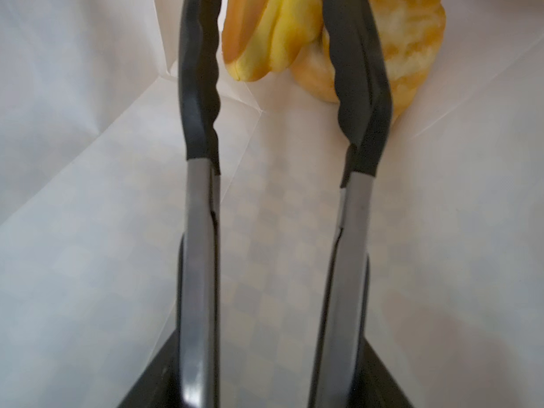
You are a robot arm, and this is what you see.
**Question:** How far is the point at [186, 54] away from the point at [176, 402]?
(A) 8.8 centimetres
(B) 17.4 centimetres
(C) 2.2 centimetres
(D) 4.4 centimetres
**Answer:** (A) 8.8 centimetres

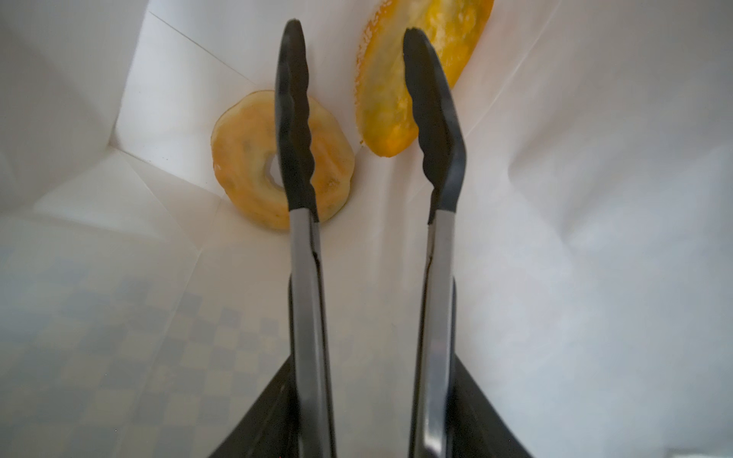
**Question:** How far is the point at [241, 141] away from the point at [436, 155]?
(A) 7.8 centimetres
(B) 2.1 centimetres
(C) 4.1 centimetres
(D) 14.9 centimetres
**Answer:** (D) 14.9 centimetres

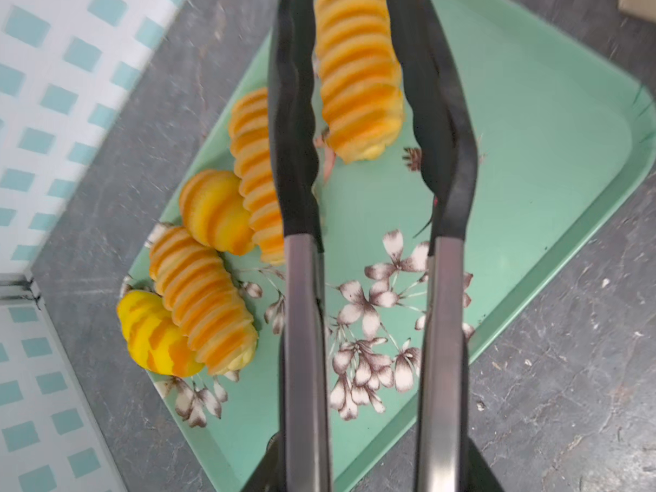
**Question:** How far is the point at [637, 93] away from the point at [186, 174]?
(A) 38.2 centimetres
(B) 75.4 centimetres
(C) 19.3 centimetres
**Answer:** (A) 38.2 centimetres

